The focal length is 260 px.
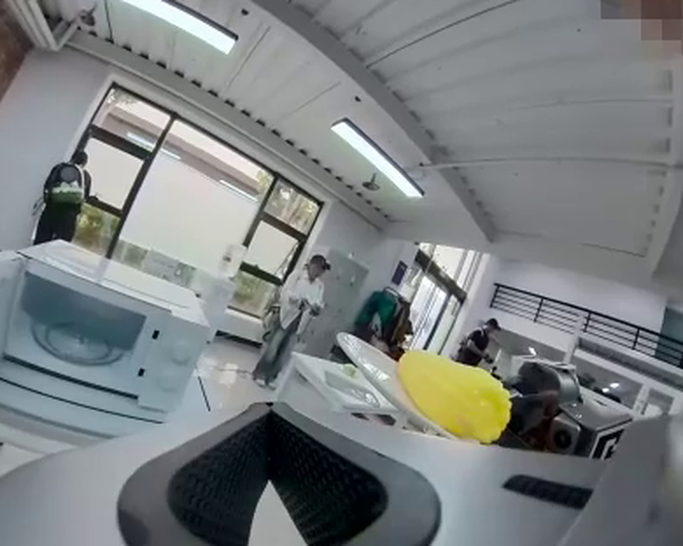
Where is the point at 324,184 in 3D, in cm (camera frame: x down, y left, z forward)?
(-134.5, 21.9, 394.8)

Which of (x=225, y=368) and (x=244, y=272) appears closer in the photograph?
(x=225, y=368)

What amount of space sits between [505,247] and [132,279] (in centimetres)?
387.5

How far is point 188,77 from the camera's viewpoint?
7.963 ft

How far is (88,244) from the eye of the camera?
235.8cm

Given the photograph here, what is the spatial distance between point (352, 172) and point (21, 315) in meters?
3.820

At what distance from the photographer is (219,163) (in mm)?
3312

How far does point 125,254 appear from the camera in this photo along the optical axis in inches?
106.24

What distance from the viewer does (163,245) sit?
9.908 ft

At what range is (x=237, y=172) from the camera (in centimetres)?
348.8

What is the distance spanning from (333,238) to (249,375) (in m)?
2.561

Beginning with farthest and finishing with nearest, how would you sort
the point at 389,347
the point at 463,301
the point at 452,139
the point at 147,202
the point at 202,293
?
the point at 463,301
the point at 389,347
the point at 202,293
the point at 147,202
the point at 452,139

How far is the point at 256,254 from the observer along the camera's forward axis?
395.8 cm

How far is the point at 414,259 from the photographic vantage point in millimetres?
5737

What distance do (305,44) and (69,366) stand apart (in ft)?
7.064

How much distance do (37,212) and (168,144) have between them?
1915 millimetres

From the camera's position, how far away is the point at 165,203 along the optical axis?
294.1 cm

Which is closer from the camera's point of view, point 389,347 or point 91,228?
point 91,228

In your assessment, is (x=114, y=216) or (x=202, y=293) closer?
(x=114, y=216)

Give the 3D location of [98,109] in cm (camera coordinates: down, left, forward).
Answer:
(-218.4, 292.6, 212.5)

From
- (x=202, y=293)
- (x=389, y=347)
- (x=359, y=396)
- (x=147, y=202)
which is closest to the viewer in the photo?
(x=359, y=396)

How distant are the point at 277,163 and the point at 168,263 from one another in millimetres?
2098

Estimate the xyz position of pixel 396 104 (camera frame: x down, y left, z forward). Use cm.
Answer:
(-137.3, -51.0, 203.0)
